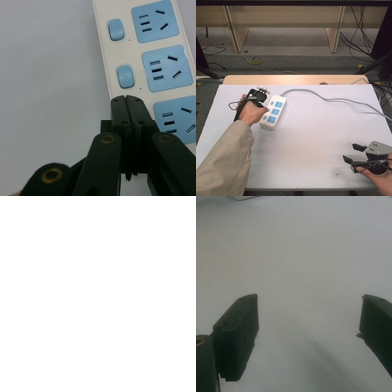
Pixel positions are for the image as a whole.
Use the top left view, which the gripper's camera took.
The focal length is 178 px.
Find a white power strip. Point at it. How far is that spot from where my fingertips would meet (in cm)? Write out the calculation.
Where the fingertips would meet: pixel (126, 109), depth ≈ 11.4 cm
White power strip: pixel (166, 73), depth ≈ 13.9 cm
Forward = object depth − fingertip depth = 13.9 − 11.4 = 2.5 cm
Right of the fingertips ≈ 3.4 cm
Down from the fingertips ≈ -2.6 cm
Distance = √(forward² + right² + down²) = √(2.5² + 3.4² + (-2.6)²) = 5.0 cm
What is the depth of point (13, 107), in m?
0.183
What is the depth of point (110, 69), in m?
0.146
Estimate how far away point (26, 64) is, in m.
0.190
